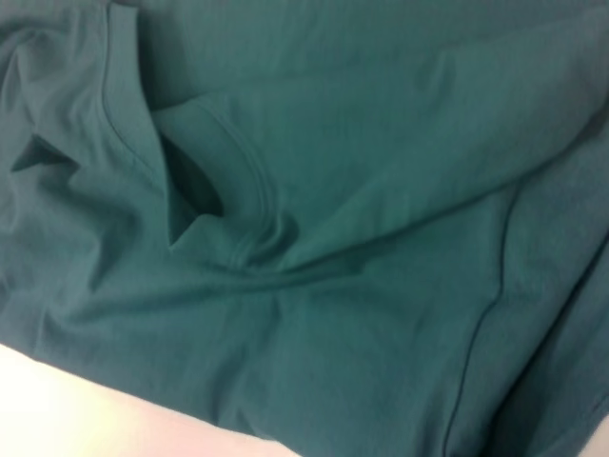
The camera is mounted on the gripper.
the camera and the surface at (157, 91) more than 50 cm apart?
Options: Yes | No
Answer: No
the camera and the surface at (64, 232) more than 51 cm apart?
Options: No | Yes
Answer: No
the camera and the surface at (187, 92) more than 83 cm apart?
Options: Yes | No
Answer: No
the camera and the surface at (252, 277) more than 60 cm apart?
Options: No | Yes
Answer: No
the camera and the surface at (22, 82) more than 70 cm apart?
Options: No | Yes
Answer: No
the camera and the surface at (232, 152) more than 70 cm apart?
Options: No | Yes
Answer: No
